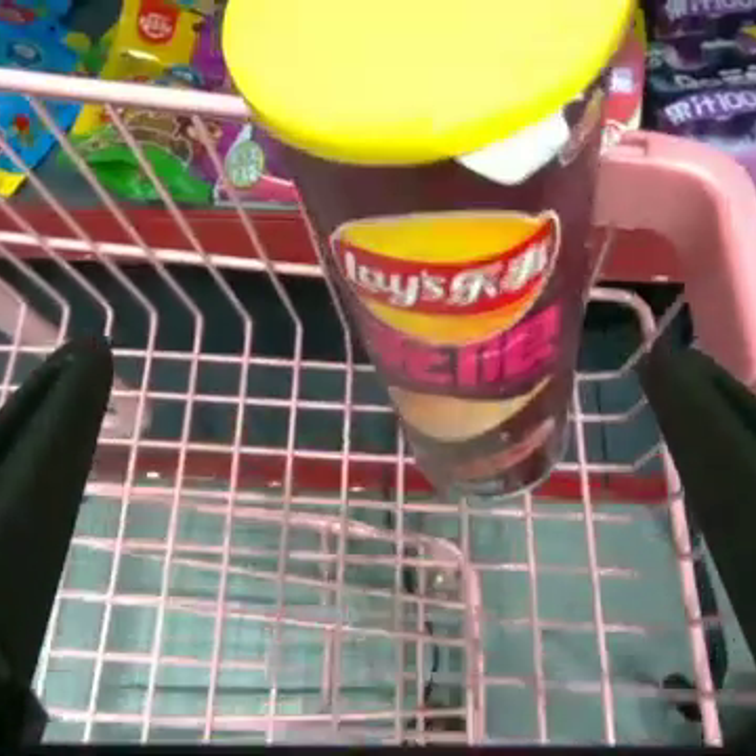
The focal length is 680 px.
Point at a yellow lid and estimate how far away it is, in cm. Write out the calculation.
Location: (427, 76)
Opposite edges: (236, 82), (591, 82)
Apparent size = 591 - 236 = 355 px
Real size ~ 5.4 cm
Distance = focal length * real size / apparent size = 680 * 5.4 / 355 = 10.3 cm
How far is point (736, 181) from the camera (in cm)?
19.4
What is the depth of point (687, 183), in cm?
19.7
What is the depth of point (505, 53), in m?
0.099
